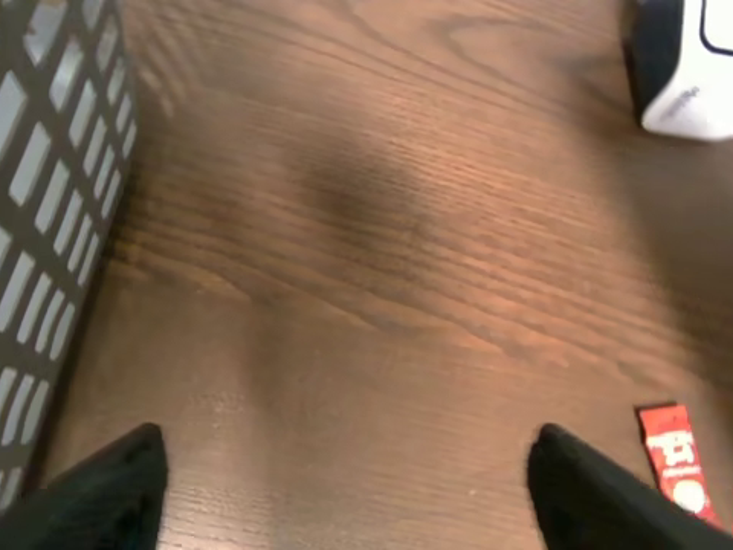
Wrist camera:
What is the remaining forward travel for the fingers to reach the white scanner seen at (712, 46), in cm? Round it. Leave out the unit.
31

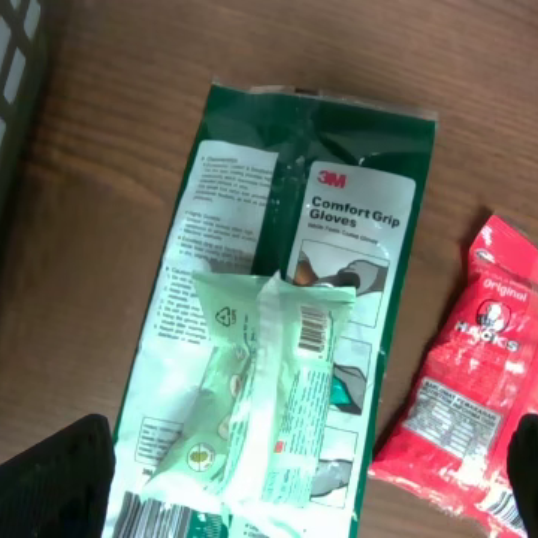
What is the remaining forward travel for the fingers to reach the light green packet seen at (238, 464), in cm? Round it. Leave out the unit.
9

